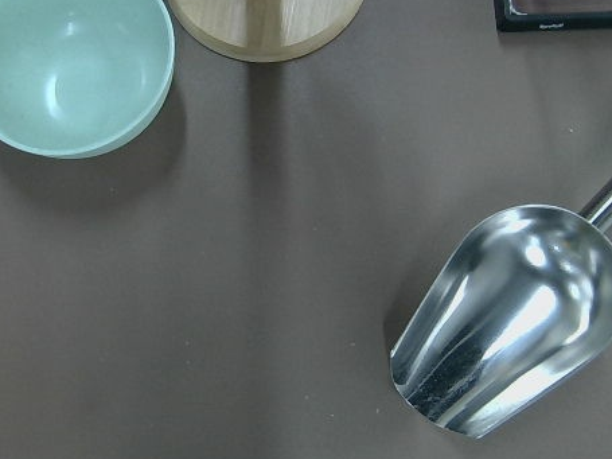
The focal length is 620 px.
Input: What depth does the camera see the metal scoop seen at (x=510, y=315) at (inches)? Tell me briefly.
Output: The metal scoop seen at (x=510, y=315) sits about 15.0 in away.
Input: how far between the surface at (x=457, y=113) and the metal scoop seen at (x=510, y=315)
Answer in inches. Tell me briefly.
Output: 5.5 in
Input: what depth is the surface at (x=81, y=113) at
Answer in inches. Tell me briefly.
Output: Approximately 16.2 in.
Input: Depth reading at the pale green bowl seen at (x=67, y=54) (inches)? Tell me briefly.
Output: It's about 16.4 in away.
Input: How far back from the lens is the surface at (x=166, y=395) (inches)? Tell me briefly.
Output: Looks like 15.4 in.
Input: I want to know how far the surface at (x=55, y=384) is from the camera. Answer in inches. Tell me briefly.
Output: It's about 15.4 in away.
